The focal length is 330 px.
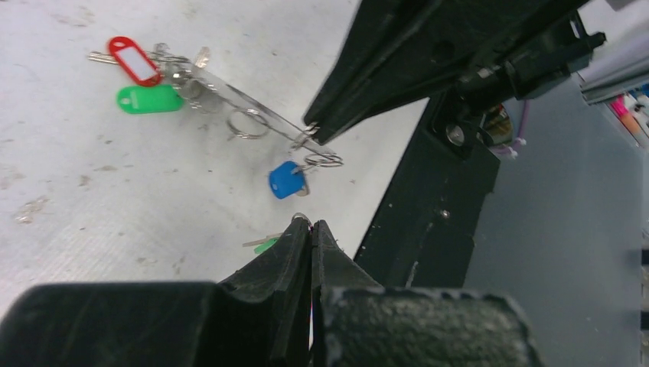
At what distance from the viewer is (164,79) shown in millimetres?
272

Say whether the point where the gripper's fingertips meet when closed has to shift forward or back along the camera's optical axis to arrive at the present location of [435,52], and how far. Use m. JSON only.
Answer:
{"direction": "back", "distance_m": 0.029}

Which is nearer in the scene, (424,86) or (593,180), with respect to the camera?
(424,86)

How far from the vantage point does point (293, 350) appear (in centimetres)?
8.4

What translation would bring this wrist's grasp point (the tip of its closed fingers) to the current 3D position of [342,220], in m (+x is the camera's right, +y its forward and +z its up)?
(0.024, 0.173, -0.015)

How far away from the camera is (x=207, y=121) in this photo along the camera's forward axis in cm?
28.3

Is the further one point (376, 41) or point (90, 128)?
point (90, 128)

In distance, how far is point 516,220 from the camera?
0.445 meters

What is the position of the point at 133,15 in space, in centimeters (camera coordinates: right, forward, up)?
(-15.9, 27.5, 14.5)

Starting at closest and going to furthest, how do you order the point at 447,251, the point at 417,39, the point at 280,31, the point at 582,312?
1. the point at 417,39
2. the point at 280,31
3. the point at 447,251
4. the point at 582,312

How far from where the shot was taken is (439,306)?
0.032m

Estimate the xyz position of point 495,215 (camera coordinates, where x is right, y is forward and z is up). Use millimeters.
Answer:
(224, 427, -37)

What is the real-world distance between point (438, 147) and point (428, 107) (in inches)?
2.06

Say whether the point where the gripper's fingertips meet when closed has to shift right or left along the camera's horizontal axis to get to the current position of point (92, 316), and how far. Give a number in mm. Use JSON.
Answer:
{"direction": "left", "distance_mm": 17}

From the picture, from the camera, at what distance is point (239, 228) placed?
27.4cm

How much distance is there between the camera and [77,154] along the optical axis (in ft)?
0.767

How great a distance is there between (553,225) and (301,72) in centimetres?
42.8

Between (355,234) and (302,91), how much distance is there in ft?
0.502

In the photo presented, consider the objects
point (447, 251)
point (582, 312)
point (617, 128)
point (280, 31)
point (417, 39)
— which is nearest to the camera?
point (417, 39)

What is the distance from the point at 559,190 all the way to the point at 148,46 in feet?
1.906

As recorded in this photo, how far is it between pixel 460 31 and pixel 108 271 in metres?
0.252

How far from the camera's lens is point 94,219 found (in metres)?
0.230

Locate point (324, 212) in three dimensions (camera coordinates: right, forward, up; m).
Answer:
(0.002, 0.315, -0.023)

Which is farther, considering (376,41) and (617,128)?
(617,128)

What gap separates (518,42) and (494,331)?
0.491 ft

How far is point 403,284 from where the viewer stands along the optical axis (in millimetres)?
335

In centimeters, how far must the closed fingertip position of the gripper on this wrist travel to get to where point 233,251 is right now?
14.0
